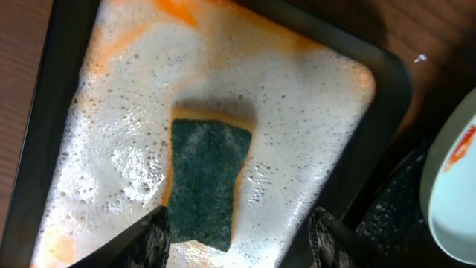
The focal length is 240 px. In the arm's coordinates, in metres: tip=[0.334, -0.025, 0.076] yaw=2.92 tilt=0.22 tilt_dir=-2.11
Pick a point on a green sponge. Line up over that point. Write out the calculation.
Green sponge: pixel (210, 142)
Where the gripper would land: (231, 159)
Gap right in the picture ~ -0.014 m
Gap up in the picture ~ 0.012 m
Picture right, in the arm's axes = (cos(yaw), sin(yaw)) = (cos(2.92), sin(2.92)) = (-0.976, 0.220)
Picture up, in the arm's axes = (-sin(yaw), cos(yaw)) = (-0.220, -0.976)
Move = gap right * picture right + gap up * picture up = -0.014 * (-0.976, 0.220) + 0.012 * (-0.220, -0.976) = (0.011, -0.015) m
New position = tip + move = (0.334, -0.025) + (0.011, -0.015) = (0.345, -0.040) m
Distance to move = sqrt(0.011**2 + (-0.015)**2) = 0.019 m
Lined up before moving (within 0.02 m)? 0.019 < 0.02, so yes
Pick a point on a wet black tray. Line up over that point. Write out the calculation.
Wet black tray: pixel (73, 12)
Where the gripper would land: (231, 159)
Gap right in the picture ~ -0.094 m
Gap up in the picture ~ 0.091 m
Picture right, in the arm's axes = (cos(yaw), sin(yaw)) = (cos(2.92), sin(2.92)) = (-0.976, 0.220)
Picture up, in the arm's axes = (-sin(yaw), cos(yaw)) = (-0.220, -0.976)
Move = gap right * picture right + gap up * picture up = -0.094 * (-0.976, 0.220) + 0.091 * (-0.220, -0.976) = (0.072, -0.109) m
New position = tip + move = (0.334, -0.025) + (0.072, -0.109) = (0.406, -0.134) m
Distance to move = sqrt(0.072**2 + (-0.109)**2) = 0.131 m
Lined up before moving (within 0.02 m)? 0.131 >= 0.02, so no
